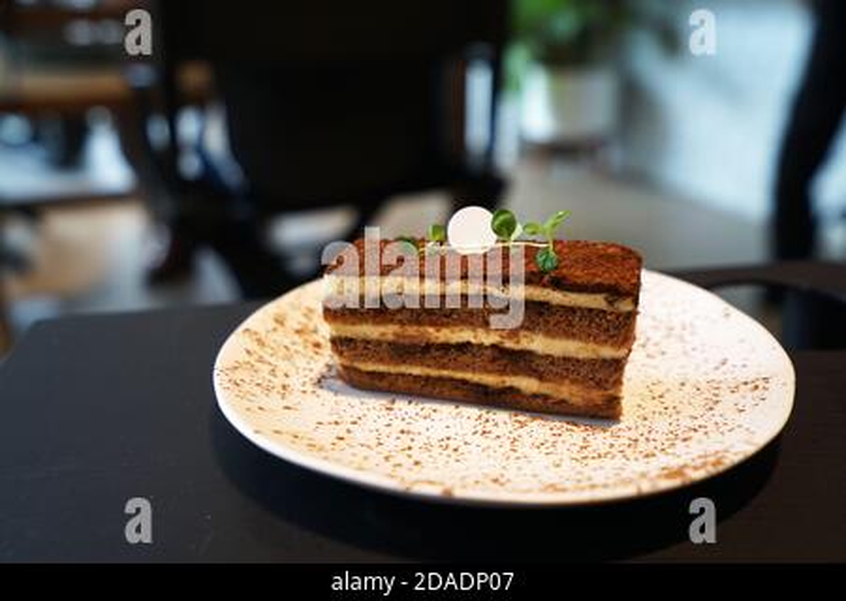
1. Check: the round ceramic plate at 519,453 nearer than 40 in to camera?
Yes.
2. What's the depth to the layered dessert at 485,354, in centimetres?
Around 49.4 cm.
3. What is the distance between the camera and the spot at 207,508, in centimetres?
Around 40.9 cm.
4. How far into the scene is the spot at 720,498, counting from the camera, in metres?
Around 0.412 m.
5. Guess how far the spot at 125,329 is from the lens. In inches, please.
Around 21.3 in.
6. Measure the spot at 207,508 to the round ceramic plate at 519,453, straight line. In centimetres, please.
Around 10.4 cm.
